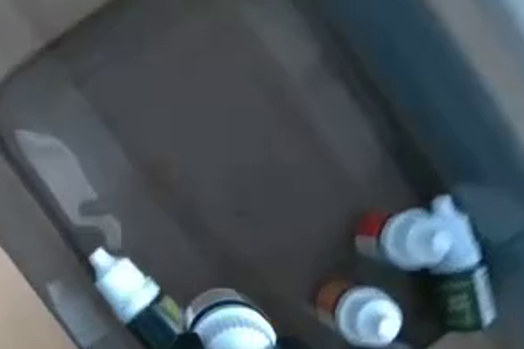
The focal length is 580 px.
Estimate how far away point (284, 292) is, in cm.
21.8
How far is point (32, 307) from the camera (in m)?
0.214
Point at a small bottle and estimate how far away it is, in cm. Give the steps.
Pixel: (362, 310)
Edges: (339, 331), (380, 291)
Span in pixels = √((380 − 339)² + (331 − 291)²) = 57 px
True span ≈ 1.8 cm
Depth = focal length × true span ÷ span in pixels = 580 × 1.8 ÷ 57 = 18.3 cm
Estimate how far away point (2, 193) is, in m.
0.210
